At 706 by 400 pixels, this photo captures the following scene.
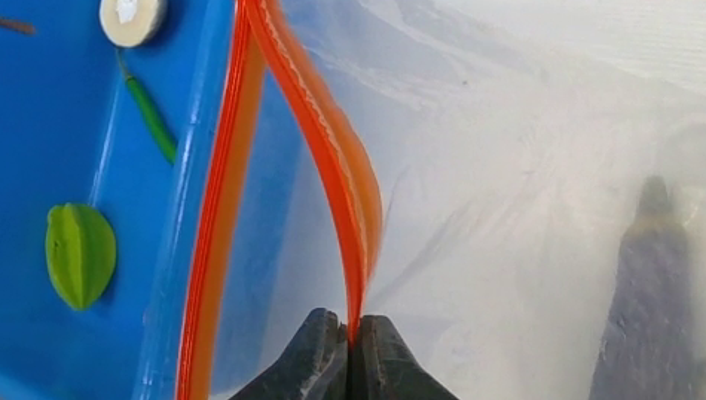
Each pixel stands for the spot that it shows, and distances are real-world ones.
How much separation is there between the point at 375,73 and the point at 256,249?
0.148 meters

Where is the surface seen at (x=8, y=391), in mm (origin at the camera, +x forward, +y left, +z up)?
(425, 233, -130)

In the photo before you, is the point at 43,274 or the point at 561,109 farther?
the point at 43,274

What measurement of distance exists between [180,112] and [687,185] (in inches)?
16.03

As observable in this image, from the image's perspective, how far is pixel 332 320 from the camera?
0.136m

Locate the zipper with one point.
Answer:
[323, 88]

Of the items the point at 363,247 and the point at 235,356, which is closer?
the point at 363,247

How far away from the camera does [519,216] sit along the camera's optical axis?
1.247 ft

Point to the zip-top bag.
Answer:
(509, 192)

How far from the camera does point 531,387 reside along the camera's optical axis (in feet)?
1.165

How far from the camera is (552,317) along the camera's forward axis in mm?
357

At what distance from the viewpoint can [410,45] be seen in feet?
1.466

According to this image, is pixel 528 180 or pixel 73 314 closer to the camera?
pixel 528 180

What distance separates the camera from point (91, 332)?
558 millimetres

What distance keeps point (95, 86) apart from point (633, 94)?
0.479 metres

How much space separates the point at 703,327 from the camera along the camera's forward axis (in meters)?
0.313

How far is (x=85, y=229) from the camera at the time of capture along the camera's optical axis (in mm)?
563

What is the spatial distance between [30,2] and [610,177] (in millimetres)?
498

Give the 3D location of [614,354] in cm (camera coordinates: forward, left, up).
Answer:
(33.4, -14.0, -8.3)
